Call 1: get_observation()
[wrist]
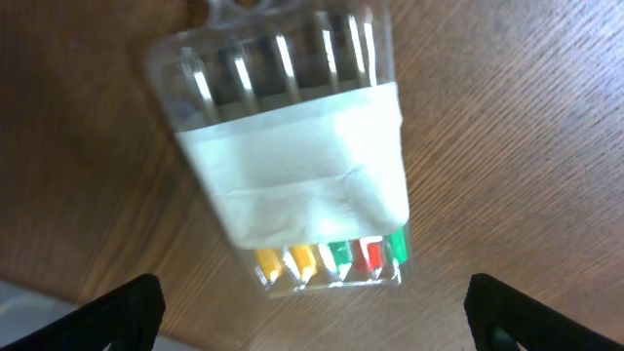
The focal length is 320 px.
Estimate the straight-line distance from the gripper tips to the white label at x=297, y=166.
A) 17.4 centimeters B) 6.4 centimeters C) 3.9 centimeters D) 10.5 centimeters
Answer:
C
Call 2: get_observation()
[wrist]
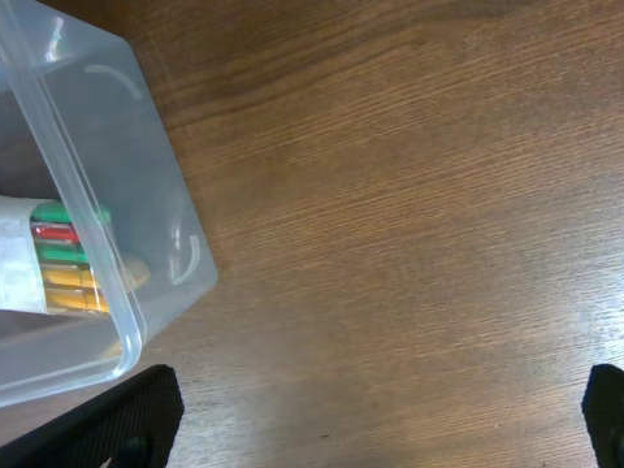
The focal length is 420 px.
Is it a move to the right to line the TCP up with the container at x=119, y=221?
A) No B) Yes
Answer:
A
